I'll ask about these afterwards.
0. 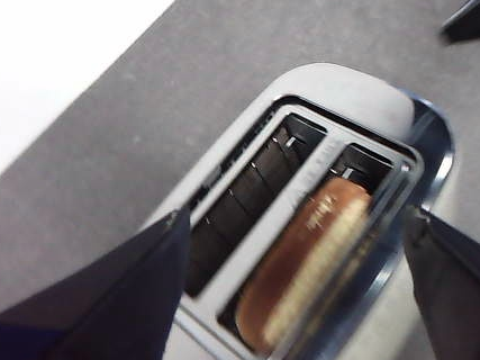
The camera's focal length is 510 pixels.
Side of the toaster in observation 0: right.
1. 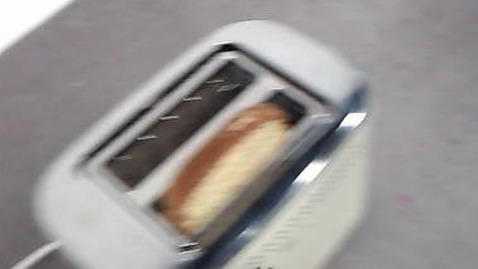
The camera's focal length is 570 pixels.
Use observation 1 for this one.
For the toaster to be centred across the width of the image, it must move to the right.
